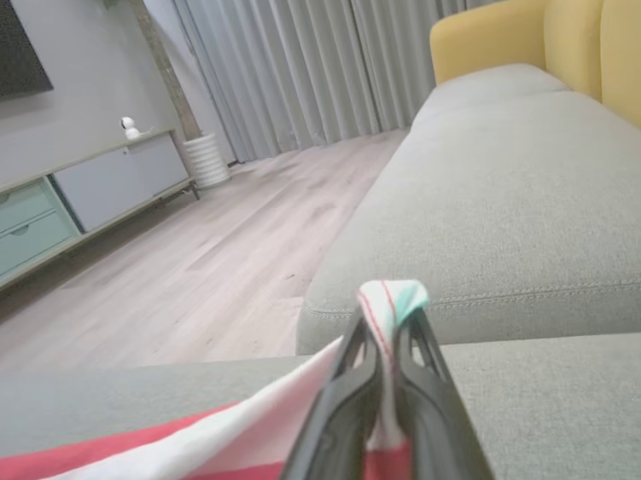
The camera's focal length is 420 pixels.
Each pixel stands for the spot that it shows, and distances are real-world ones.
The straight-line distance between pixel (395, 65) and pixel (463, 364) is 3.46 metres.
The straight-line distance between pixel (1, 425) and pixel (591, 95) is 1.53 metres.
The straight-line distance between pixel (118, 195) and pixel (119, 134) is 0.69 metres.
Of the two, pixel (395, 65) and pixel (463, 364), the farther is pixel (395, 65).
